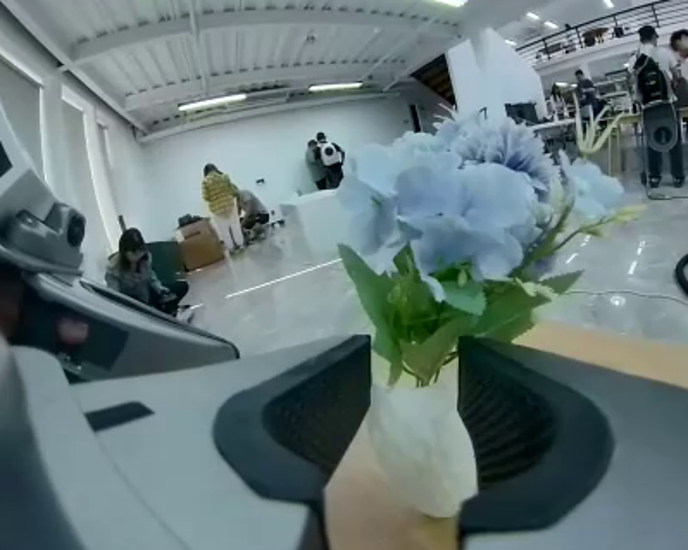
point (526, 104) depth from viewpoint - 3.39 m.
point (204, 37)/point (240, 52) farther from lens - Point (240, 52).
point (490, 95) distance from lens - 3.15 m.
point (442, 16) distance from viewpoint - 2.50 m.
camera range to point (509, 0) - 1.85 m.
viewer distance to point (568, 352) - 0.29 m.
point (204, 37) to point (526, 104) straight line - 5.47 m.
